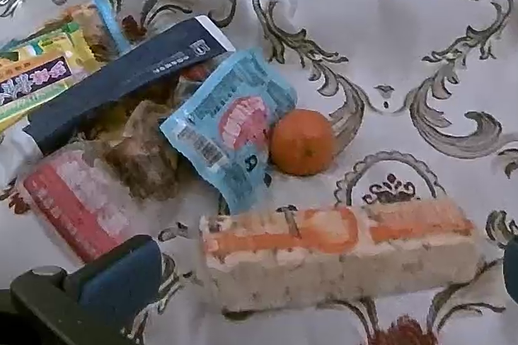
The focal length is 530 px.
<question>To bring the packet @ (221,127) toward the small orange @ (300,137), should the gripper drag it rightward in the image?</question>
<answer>yes</answer>
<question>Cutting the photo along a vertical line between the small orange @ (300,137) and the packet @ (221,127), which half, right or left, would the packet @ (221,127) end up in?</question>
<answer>left</answer>
